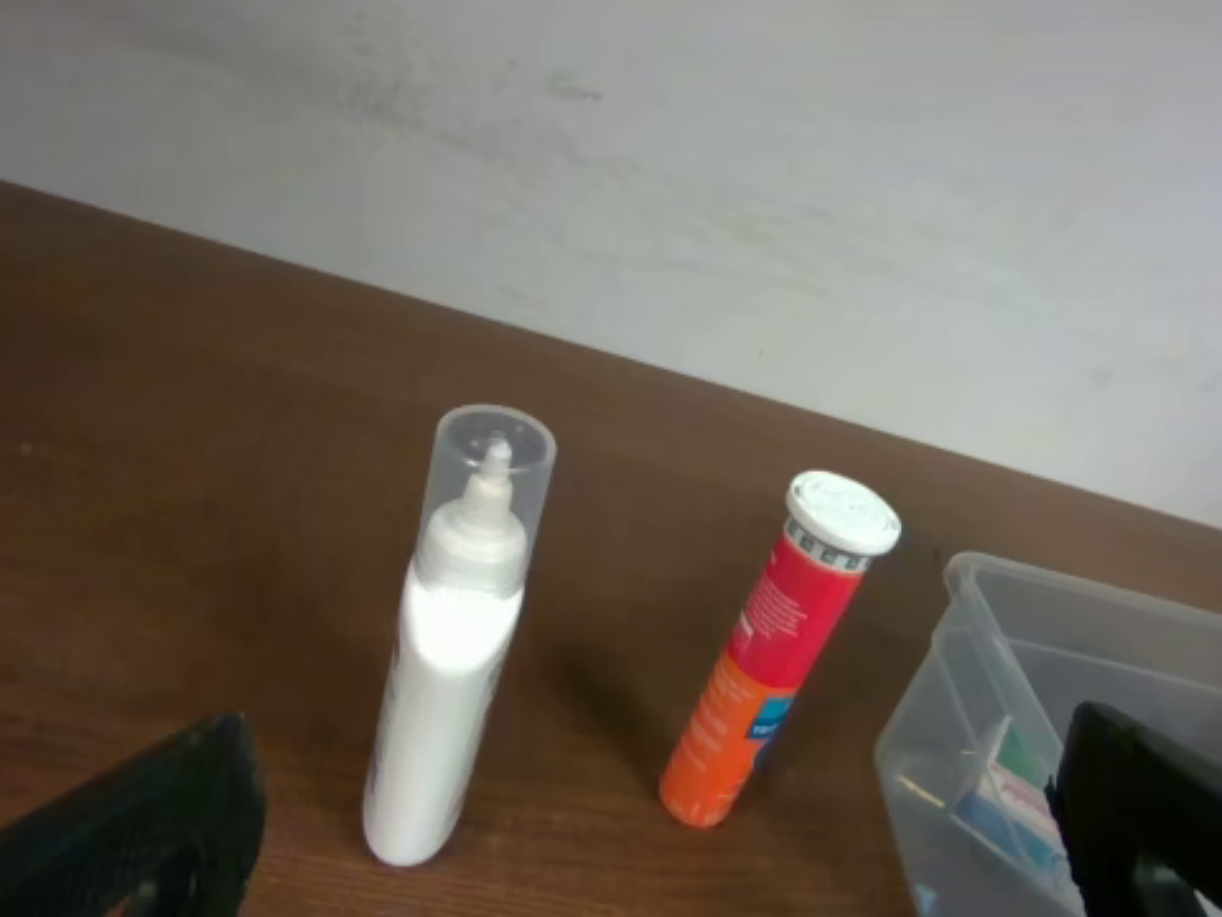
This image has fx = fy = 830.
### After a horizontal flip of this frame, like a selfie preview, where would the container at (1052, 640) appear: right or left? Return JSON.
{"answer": "left"}

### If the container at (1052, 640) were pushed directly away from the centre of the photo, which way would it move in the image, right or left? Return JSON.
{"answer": "right"}

